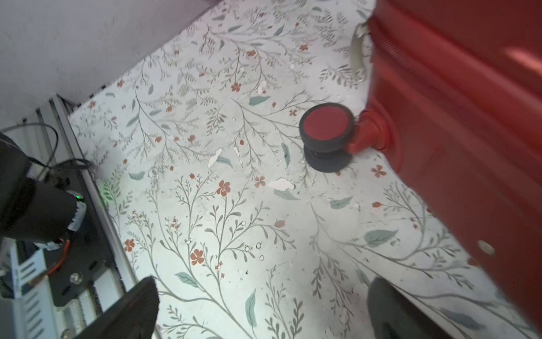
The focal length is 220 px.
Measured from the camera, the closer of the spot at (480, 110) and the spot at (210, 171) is the spot at (480, 110).
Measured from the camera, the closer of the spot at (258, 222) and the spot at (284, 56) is the spot at (258, 222).
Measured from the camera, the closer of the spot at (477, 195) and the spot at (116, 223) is the spot at (477, 195).
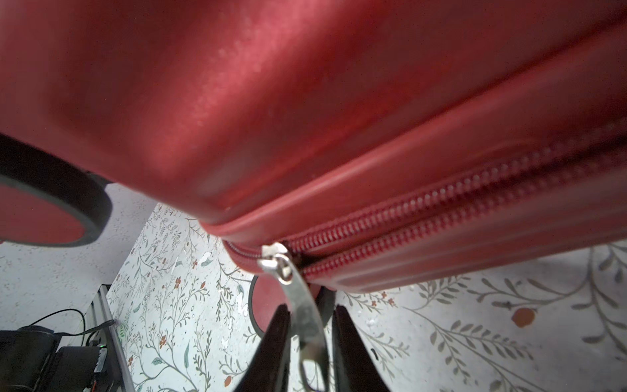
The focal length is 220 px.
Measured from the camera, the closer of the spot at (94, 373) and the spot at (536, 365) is the spot at (536, 365).
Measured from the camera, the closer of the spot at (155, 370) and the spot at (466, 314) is the spot at (466, 314).
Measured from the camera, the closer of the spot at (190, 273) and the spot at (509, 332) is the spot at (509, 332).
